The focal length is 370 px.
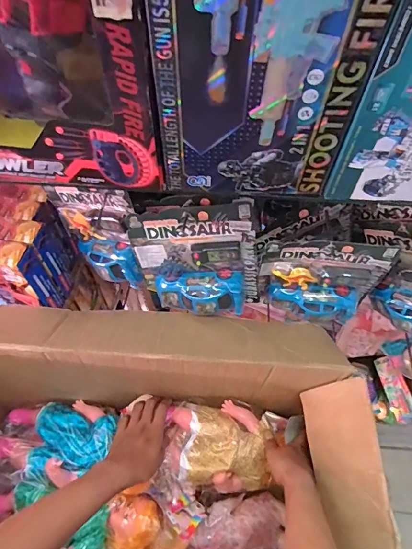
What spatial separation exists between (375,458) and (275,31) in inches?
20.79

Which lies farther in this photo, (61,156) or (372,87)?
(61,156)

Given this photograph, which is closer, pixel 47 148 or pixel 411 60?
pixel 411 60

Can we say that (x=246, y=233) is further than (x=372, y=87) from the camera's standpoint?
Yes

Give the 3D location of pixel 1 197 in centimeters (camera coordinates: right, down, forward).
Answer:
(-38.8, -14.7, 70.6)

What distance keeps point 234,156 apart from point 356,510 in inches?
19.81

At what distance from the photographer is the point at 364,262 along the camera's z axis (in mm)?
574

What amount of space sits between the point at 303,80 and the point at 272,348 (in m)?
0.405

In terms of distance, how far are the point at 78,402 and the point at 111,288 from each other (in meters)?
0.462

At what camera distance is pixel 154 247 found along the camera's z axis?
612mm

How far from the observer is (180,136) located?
0.370 meters

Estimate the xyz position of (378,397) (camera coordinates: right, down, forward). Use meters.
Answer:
(0.625, 0.447, 1.348)

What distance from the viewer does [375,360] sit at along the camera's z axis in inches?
54.77

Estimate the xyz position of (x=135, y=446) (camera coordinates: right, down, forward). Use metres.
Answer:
(-0.111, 0.272, 0.588)

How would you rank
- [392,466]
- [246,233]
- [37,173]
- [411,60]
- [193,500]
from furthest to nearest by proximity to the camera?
[392,466], [193,500], [246,233], [37,173], [411,60]

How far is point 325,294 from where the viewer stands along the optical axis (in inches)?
25.18

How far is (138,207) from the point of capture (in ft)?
1.912

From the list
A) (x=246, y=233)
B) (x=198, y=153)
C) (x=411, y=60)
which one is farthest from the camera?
(x=246, y=233)

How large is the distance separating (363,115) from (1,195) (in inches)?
25.61

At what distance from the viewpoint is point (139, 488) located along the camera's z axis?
0.644m

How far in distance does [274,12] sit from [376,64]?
0.095 m

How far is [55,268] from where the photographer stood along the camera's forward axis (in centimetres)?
72.8

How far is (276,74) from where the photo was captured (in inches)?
12.25
